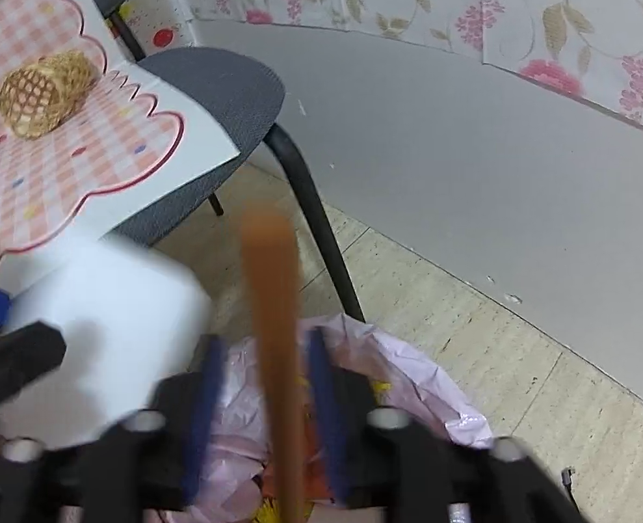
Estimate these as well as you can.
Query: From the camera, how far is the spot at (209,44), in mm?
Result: 763 millimetres
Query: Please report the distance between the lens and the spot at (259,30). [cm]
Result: 62.9 centimetres
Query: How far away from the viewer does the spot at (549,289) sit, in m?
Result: 0.541 metres
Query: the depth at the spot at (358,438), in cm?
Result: 7.5 centimetres
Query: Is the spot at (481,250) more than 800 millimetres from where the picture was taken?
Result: nope
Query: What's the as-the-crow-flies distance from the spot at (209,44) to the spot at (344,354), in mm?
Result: 737 millimetres
